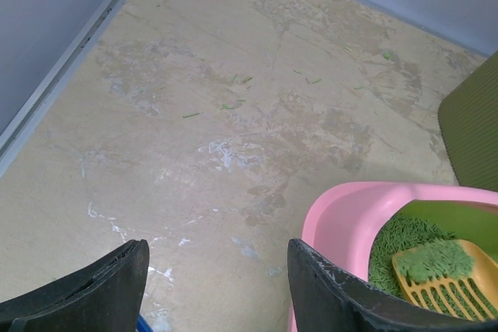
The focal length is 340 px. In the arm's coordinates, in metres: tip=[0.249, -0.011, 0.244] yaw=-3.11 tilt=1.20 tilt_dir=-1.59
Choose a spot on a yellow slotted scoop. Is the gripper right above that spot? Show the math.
Yellow slotted scoop: pixel (481, 297)
Spot straight below the gripper: (194, 288)
Gap right in the image ≈ 0.297 m
Gap up in the image ≈ -0.009 m
Image right, in the arm's axes = (cos(yaw), sin(yaw)) = (cos(-3.11), sin(-3.11)) = (-1.000, -0.032)
Image up, in the arm's axes = (-sin(yaw), cos(yaw)) = (0.032, -1.000)
Move = gap right × image right + gap up × image up = 0.297 × (-1.000, -0.032) + (-0.009) × (0.032, -1.000) = (-0.297, -0.001) m
Target = tip + move = (0.249, -0.011) + (-0.297, -0.001) = (-0.048, -0.012) m
Length of the move = √((-0.297)² + (-0.001)²) = 0.297 m
Lined up (within 0.02 m)? 0.297 ≥ 0.02, so no
